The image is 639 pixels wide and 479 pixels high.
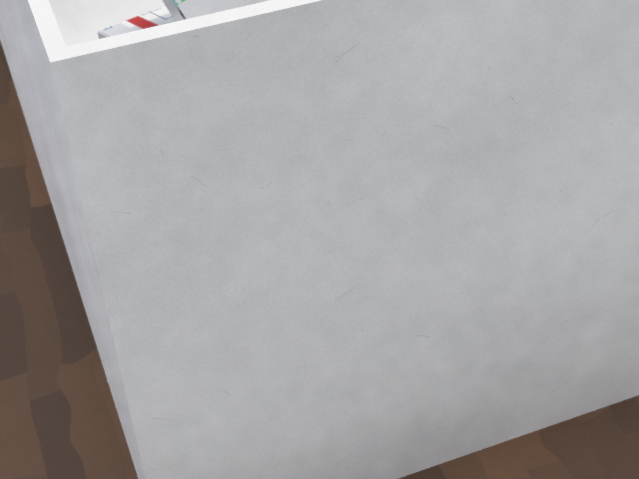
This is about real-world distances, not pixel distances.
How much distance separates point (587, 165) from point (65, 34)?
0.373 meters

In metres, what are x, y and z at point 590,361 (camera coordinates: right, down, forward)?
(0.101, 0.046, 0.416)

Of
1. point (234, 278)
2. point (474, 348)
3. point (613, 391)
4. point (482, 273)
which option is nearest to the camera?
point (234, 278)

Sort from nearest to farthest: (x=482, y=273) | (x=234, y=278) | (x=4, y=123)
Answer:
1. (x=234, y=278)
2. (x=482, y=273)
3. (x=4, y=123)

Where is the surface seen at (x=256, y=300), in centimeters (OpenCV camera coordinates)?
(-1.8, 1.8, 32.2)

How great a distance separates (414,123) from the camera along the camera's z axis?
0.974 feet

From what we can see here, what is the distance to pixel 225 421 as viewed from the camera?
1.172ft

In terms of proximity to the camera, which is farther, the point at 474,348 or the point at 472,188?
the point at 474,348

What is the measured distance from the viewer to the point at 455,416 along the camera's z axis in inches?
16.04

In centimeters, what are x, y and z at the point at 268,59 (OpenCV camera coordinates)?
(-1.2, -4.3, 26.4)

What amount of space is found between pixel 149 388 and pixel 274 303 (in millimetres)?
46

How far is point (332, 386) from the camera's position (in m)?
0.366

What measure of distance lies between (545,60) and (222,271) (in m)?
0.105

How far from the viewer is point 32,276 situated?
498 millimetres

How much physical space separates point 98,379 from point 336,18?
24.2cm

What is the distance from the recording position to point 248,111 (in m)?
0.273

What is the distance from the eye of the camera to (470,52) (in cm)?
28.7

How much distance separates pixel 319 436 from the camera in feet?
1.257

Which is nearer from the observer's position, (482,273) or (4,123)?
(482,273)

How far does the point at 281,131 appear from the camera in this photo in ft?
0.923

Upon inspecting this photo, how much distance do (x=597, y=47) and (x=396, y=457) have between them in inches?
7.01

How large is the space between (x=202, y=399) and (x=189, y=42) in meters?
0.132
